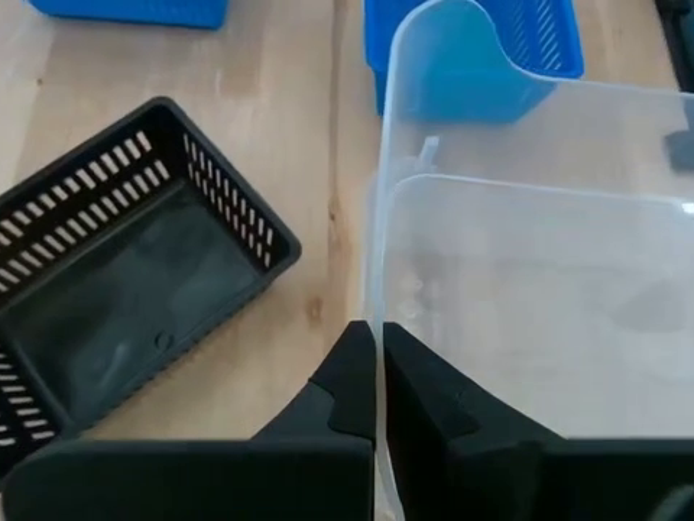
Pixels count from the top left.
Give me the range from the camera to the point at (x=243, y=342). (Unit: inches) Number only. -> 9.8
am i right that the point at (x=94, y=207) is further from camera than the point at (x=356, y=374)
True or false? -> True
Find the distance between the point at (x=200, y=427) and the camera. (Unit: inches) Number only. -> 9.2
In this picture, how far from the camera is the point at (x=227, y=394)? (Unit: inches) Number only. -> 9.4
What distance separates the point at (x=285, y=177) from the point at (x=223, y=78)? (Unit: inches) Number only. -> 3.3
